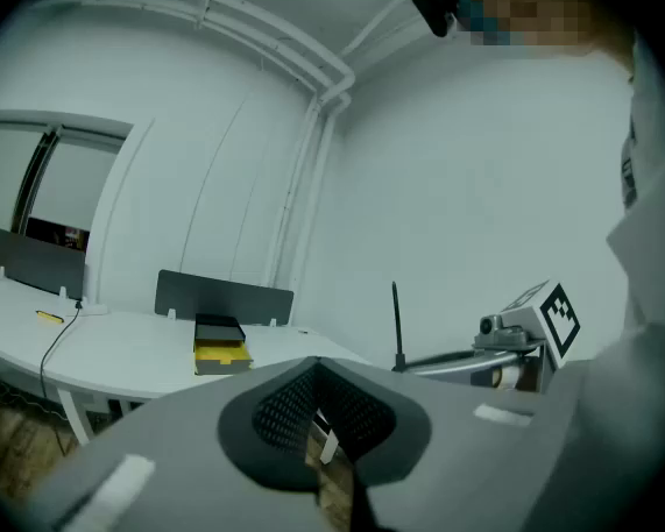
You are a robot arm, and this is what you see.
The surface at x=362, y=171 is how far from the surface at x=352, y=275?
(A) 32.9in
(B) 18.6in
A
Please report the distance between the lens and the surface at x=358, y=255.
(A) 196.3in
(B) 94.2in
(C) 21.7in
(D) 45.2in
D
Depth check: which is nearer the camera, the surface at x=341, y=171 or the surface at x=273, y=139?
(A) the surface at x=341, y=171
(B) the surface at x=273, y=139
B
What is the depth value of the surface at x=276, y=215?
(A) 44.6in
(B) 73.8in
A
How far back from the lens is the surface at x=352, y=275?
(A) 21.9in
(B) 45.1in
(C) 10.7in
B
please estimate depth for the surface at x=362, y=171
(A) 26.6in
(B) 51.4in
B
Straight-line distance, the surface at x=276, y=215 to the surface at x=365, y=254?
(A) 17.6in
(B) 36.4in
(C) 25.3in
C
